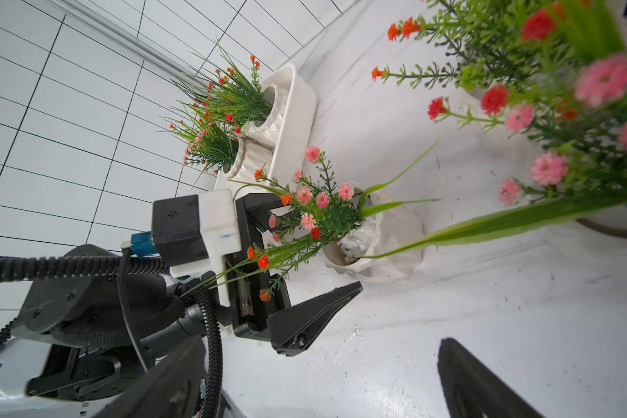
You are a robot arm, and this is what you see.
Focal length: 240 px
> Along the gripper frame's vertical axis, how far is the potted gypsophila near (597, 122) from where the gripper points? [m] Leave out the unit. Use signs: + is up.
0.077
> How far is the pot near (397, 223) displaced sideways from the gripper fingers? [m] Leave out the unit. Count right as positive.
0.068
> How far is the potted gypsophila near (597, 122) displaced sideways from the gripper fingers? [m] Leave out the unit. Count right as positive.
0.094
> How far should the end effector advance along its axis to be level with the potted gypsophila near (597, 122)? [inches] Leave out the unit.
1.0
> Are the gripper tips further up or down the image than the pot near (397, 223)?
down
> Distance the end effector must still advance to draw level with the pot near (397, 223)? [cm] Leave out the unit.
12.8
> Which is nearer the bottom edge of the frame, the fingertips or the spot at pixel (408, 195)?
the fingertips
